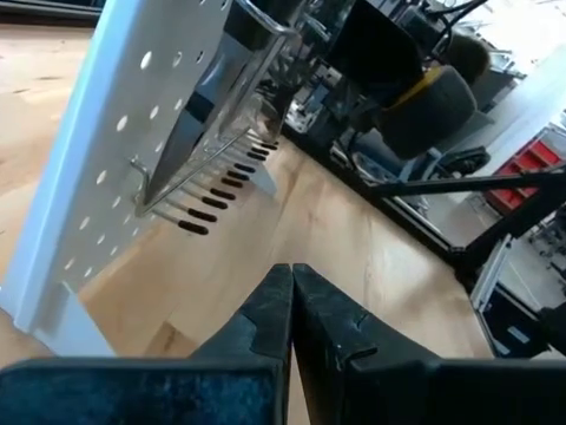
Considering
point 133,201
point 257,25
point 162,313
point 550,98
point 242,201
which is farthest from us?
point 550,98

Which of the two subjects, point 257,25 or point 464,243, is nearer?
point 257,25

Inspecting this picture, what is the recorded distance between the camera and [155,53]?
13.3 centimetres

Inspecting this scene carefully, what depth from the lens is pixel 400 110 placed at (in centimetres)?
34.5

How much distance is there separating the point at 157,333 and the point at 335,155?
1.825ft

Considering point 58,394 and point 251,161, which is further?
point 251,161

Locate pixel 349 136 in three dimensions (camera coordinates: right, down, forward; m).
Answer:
(0.122, -0.141, 0.716)

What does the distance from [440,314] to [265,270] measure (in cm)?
31.1

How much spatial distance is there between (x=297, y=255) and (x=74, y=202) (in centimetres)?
29.4

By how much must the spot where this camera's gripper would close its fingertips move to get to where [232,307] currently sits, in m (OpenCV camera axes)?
(-0.043, 0.054, 0.187)

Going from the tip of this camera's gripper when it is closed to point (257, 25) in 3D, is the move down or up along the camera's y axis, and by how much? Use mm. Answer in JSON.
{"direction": "up", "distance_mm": 79}

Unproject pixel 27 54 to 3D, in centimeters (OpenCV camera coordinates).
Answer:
(-26.5, -16.4, 37.8)

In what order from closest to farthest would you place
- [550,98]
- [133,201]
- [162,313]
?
[133,201] < [162,313] < [550,98]

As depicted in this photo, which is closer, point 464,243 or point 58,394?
point 58,394

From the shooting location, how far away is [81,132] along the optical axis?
0.129m

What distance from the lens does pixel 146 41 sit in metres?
0.124

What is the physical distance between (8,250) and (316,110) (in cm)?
58.5

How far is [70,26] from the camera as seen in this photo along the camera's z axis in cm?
48.8

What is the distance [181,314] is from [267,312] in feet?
0.669

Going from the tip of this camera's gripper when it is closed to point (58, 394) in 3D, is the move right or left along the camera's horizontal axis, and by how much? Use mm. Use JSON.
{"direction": "left", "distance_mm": 24}

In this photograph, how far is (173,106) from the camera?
0.173 meters

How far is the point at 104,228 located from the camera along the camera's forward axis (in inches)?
7.27

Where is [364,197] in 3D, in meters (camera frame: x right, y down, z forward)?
(0.153, -0.028, 0.732)

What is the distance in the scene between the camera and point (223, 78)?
0.134 meters

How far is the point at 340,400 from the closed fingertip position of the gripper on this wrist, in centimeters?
4.8

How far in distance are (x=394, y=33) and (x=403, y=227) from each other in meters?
0.485

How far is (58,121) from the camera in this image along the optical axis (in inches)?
13.00
